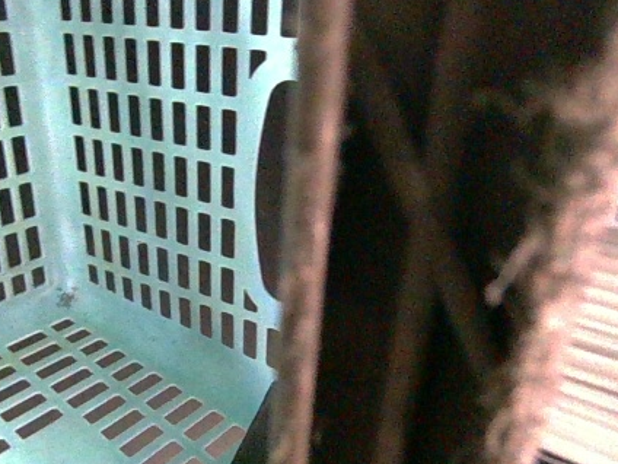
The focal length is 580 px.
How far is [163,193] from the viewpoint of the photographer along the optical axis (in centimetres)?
28.8

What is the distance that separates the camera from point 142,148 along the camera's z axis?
0.29 m

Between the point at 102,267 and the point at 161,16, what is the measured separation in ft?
0.48

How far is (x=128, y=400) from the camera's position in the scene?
0.29 meters

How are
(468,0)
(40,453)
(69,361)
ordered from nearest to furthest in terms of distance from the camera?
(468,0) < (40,453) < (69,361)

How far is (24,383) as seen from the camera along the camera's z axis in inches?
11.63

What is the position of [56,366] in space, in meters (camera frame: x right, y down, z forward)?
(-0.141, 0.075, 0.309)

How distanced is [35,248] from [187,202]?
0.11m

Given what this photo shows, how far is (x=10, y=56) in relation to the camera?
28.7 cm

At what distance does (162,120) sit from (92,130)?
0.05 m

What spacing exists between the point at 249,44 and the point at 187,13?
0.03 m

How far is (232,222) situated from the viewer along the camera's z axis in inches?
10.72

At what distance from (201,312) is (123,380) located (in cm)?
6.0

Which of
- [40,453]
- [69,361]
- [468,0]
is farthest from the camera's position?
[69,361]

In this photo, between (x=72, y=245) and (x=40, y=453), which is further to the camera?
(x=72, y=245)

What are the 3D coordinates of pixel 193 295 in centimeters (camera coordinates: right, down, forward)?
(-6.1, 3.3, 29.9)

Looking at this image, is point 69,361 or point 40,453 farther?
point 69,361

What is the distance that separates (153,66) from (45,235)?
0.13 meters

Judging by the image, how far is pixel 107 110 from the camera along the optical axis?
0.953 ft

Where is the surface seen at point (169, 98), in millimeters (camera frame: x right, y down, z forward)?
(-64, -61, 269)

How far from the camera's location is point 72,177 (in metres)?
0.32

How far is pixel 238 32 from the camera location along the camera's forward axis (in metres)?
0.24

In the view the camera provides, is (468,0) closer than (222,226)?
Yes
